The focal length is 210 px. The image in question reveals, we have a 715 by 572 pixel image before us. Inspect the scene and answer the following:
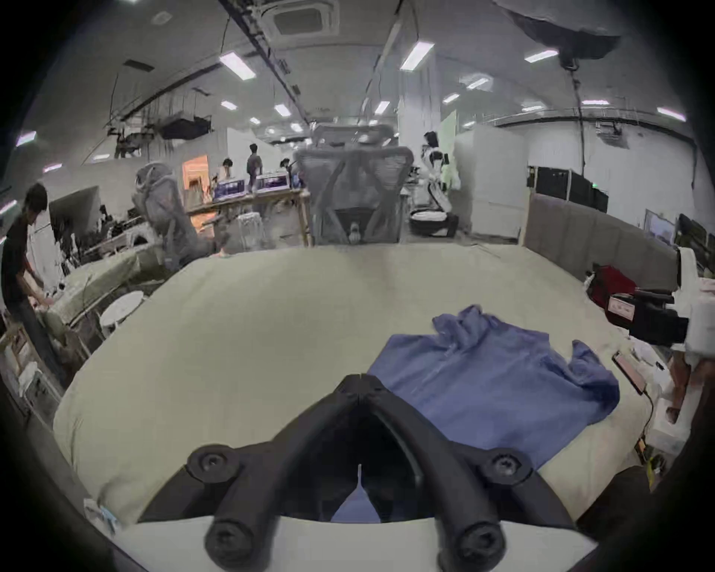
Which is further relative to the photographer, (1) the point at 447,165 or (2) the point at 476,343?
(1) the point at 447,165

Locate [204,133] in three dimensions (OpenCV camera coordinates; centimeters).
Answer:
(-476.0, -475.8, 424.1)

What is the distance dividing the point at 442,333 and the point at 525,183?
356.4 cm

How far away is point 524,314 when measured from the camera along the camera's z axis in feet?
1.610

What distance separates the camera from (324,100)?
5237mm

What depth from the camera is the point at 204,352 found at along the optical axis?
389 mm

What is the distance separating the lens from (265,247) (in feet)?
9.000

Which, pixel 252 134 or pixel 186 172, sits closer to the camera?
pixel 186 172

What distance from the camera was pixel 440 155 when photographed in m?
2.347

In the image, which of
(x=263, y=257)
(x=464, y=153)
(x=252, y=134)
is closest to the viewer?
(x=263, y=257)

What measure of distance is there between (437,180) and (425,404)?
300.3 cm

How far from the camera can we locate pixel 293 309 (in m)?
0.553

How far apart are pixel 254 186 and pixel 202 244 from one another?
2.530 ft

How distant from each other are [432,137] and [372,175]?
242.6cm

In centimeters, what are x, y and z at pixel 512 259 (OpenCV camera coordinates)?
(76.0, -13.5, 86.3)

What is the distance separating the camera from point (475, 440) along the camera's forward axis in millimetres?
228

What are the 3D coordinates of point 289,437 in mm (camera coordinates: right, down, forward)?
(-25, 55, 62)

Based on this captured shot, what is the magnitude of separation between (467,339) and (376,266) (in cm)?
46.0

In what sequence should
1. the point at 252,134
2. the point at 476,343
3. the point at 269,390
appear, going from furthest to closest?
1. the point at 252,134
2. the point at 476,343
3. the point at 269,390

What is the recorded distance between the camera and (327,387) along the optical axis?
13.25 inches

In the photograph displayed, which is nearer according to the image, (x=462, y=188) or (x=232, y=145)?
(x=462, y=188)

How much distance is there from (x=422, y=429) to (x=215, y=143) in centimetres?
762.0

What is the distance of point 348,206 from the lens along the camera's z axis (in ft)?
3.190
